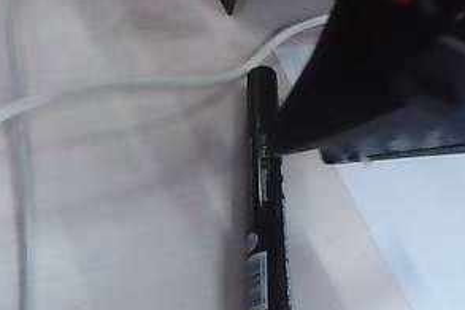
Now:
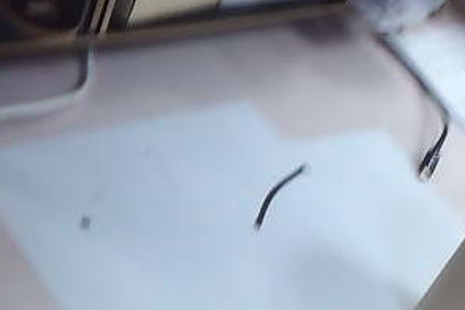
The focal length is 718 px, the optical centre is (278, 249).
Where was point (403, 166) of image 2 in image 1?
out of view
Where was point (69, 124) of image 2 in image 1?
hidden
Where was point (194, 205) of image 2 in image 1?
out of view
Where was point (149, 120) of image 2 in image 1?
hidden
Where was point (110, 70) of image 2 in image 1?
out of view
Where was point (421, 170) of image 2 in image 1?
out of view
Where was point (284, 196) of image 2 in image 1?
out of view
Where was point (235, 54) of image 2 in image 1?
out of view
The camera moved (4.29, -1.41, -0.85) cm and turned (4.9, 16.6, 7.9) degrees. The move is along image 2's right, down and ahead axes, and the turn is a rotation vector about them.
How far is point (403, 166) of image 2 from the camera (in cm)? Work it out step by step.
In image 1: out of view, so can't triangulate
Depth by eye ≈ 55.0 cm
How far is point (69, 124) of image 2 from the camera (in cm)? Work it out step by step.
In image 1: hidden, so can't triangulate
Depth by eye ≈ 42.4 cm
